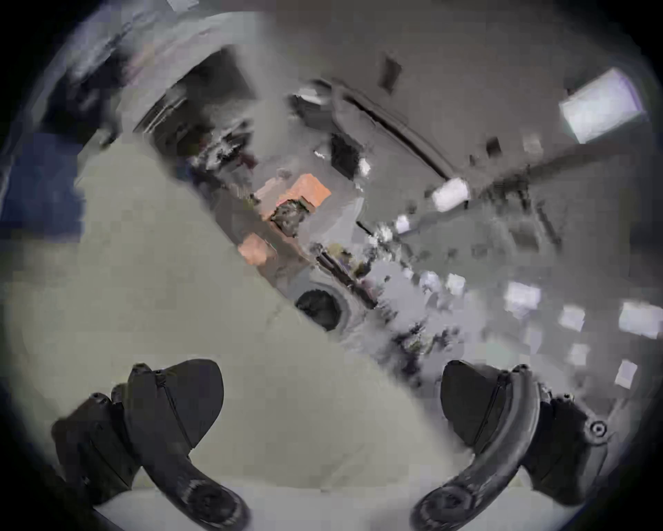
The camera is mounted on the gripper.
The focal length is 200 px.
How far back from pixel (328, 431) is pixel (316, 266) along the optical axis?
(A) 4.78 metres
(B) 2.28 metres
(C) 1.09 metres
C
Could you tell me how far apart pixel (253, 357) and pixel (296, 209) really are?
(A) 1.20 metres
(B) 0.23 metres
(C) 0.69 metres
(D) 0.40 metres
A
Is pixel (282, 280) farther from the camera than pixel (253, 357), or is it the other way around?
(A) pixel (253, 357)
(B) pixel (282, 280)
B
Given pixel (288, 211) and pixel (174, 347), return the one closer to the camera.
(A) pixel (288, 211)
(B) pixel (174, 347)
B
